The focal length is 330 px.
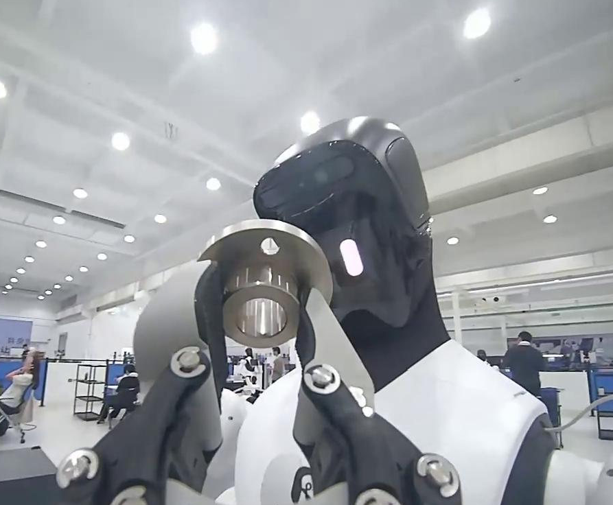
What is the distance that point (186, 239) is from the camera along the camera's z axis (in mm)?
7334

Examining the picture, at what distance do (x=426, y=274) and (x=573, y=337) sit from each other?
8.146m

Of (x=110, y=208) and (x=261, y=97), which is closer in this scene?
(x=261, y=97)

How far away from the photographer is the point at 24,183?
16.810 ft

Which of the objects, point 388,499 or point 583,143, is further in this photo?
point 583,143

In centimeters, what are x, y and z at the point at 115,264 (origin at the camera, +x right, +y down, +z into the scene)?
(-451.9, 23.5, 725.8)

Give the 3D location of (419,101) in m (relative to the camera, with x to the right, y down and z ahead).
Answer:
(1.336, -1.806, 4.378)

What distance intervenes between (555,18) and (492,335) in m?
5.674

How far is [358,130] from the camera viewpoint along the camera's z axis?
32.6 cm

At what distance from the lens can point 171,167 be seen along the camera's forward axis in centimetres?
514.0

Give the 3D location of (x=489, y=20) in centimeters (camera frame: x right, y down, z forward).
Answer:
(174.2, -222.2, 353.6)

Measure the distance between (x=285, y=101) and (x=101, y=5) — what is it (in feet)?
7.061

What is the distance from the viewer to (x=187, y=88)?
4005 mm

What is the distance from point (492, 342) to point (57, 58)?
866.9 centimetres

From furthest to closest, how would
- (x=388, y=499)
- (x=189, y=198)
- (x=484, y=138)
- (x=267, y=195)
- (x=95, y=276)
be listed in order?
(x=95, y=276) → (x=189, y=198) → (x=484, y=138) → (x=267, y=195) → (x=388, y=499)

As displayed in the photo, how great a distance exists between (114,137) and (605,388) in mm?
8503

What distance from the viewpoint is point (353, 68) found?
3.952 metres

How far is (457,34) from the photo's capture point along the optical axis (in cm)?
366.2

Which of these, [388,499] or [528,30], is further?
[528,30]

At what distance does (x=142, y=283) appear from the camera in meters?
7.170

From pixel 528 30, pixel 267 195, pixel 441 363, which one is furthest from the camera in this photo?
pixel 528 30

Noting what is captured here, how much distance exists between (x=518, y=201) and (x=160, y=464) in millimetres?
6486

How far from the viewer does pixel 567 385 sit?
18.036 ft
